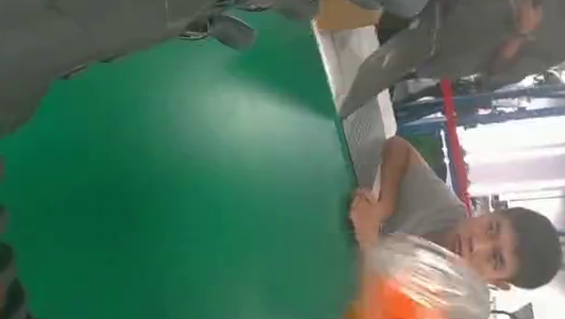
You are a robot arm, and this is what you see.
how far away is pixel (354, 242) from pixel (397, 197)
I need it in cm. Leave out the unit.
23.0
Give an estimate of the distance between pixel (413, 205) and pixel (368, 202). I need it in cm. Leave out the unit.
16.5
Distance of pixel (397, 197) from the lens? I need it in cm. Leave out the unit.
107.8
What's the distance to pixel (413, 205) from the camera position? I need it in cm. Leave out the unit.
104.8
Please tell me the depth of pixel (368, 202) as seen from the camera. I need it in cm. Leave out the unit.
94.1
What is the distance between the camera and pixel (347, 292)? I need it in cm. Leave out the unit.
82.8
Report the depth value at pixel (354, 242). I need it in cm. Leave out the unit.
90.3
